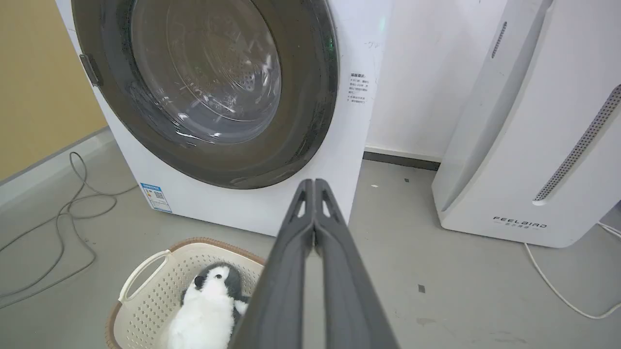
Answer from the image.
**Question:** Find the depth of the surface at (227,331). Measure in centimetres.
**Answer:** 41.2

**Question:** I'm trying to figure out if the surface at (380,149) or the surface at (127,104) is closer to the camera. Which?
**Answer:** surface at (127,104)

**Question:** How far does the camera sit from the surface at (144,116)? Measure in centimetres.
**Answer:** 49.6

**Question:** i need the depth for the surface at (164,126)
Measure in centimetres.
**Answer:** 51.2

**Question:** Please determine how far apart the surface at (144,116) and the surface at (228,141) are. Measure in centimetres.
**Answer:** 18.4

